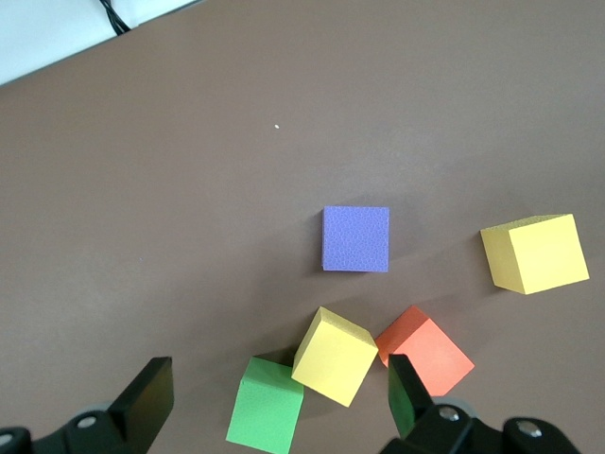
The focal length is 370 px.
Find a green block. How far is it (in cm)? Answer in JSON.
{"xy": [269, 397], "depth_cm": 34.3}
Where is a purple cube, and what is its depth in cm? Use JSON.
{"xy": [355, 231], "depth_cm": 34.0}
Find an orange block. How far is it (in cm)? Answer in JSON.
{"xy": [440, 363], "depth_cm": 33.9}
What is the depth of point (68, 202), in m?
0.40
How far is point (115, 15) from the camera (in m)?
0.40
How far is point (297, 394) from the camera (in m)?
0.34
